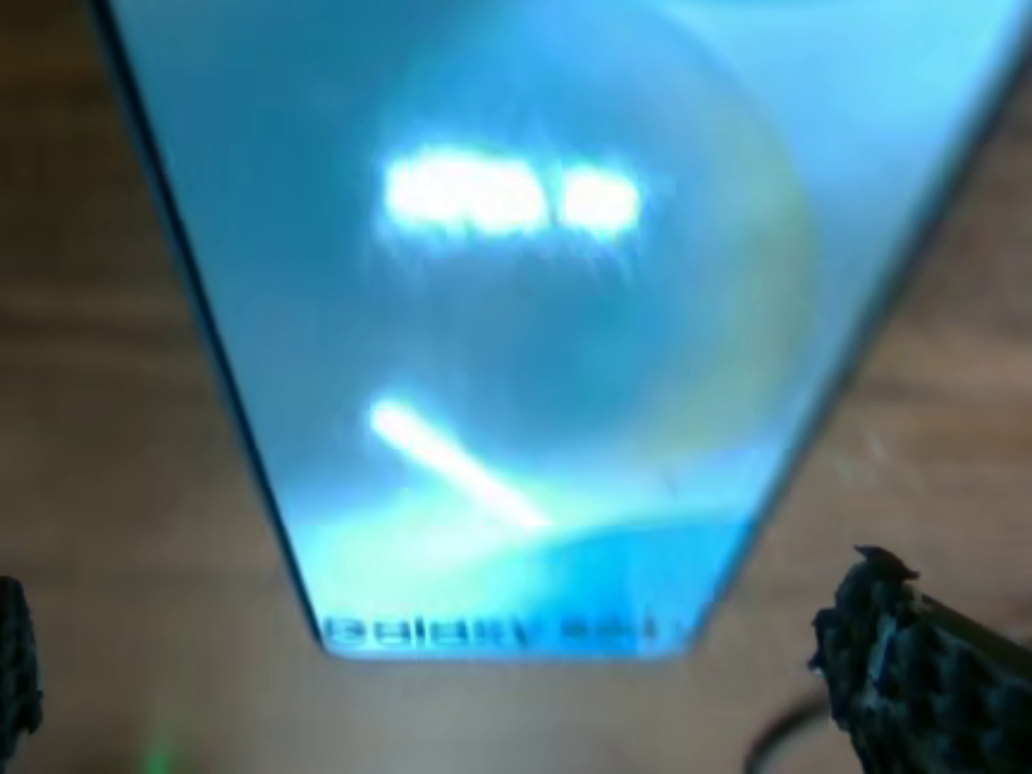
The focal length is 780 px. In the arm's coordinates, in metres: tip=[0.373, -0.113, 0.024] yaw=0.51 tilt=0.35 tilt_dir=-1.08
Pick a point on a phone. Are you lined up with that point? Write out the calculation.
Phone: at (555, 149)
Going straight down, the gripper lands at: (406, 447)
Error right in the image ≈ 0.014 m
Error up in the image ≈ 0.049 m
Image right, in the arm's axes = (cos(yaw), sin(yaw)) = (cos(0.51), sin(0.51)) = (0.873, 0.488)
Image up, in the arm's axes = (-sin(yaw), cos(yaw)) = (-0.488, 0.873)
Move = error right × image right + error up × image up = 0.014 × (0.873, 0.488) + 0.049 × (-0.488, 0.873) = (-0.012, 0.050) m
Target = tip + move = (0.373, -0.113) + (-0.012, 0.050) = (0.361, -0.063) m
Distance to move = √((-0.012)² + 0.050²) = 0.051 m
Lined up (within 0.02 m)? 0.051 ≥ 0.02, so no
